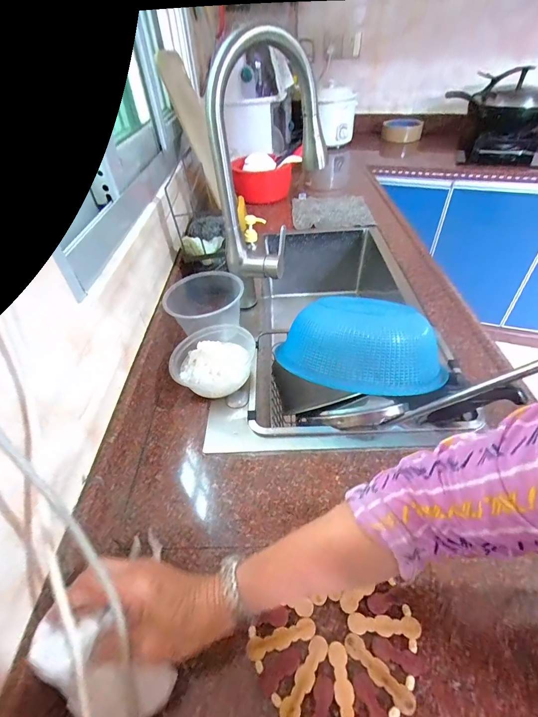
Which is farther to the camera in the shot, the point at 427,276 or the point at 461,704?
the point at 427,276

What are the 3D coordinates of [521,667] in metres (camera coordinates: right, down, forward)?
(0.228, 0.279, 0.305)

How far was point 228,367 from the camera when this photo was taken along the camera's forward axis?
513mm

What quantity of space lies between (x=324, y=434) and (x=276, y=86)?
46.06 inches

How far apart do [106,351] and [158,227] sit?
30.1 cm

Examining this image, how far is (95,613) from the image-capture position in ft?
0.890

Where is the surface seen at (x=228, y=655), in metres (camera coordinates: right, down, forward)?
(-0.039, 0.282, 0.322)

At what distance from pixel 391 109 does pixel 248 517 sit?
1946 mm

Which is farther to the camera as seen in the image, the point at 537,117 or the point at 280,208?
the point at 537,117

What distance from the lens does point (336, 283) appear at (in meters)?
1.079

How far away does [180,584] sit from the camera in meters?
0.285

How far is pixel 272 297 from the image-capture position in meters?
1.034

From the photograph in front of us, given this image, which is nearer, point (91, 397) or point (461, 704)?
point (461, 704)

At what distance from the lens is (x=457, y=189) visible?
4.218 ft

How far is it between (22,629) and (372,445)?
1.350 ft

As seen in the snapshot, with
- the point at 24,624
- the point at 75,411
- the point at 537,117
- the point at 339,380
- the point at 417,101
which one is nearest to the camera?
the point at 24,624

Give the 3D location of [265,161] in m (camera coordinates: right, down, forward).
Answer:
(-0.012, -0.611, 1.049)

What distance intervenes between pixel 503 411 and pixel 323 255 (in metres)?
0.675

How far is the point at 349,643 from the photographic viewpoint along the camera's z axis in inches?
12.48

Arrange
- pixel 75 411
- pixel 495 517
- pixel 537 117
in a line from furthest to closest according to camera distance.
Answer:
pixel 537 117
pixel 75 411
pixel 495 517

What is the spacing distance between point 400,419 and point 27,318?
0.446 metres

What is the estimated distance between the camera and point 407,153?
1.518 metres

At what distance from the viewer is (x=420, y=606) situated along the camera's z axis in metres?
0.339
